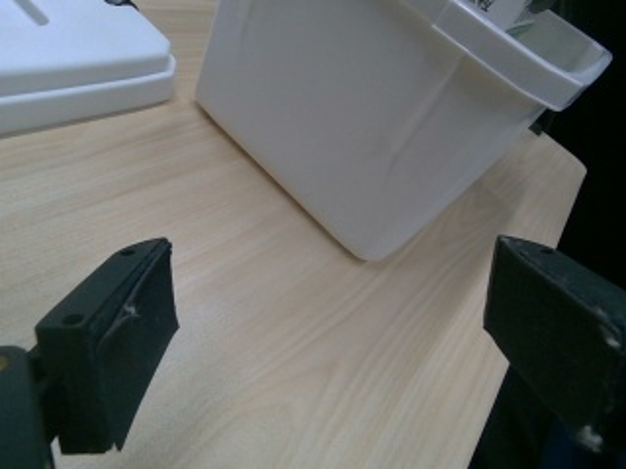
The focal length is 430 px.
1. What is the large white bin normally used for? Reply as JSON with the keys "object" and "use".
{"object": "white bin", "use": "holding or storing things"}
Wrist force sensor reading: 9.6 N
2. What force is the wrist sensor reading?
9.6 N
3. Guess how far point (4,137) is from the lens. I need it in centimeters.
19.5
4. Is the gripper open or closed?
It is open.
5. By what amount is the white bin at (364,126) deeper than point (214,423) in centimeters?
5.4
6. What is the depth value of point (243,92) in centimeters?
24.9
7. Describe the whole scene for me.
A white plastic bin stands on a light wood-grain surface, and part of a flat white object is visible at the upper left. Two dark gripper fingers reach in from the lower left and right. The area past the surface's edge on the right is dark.
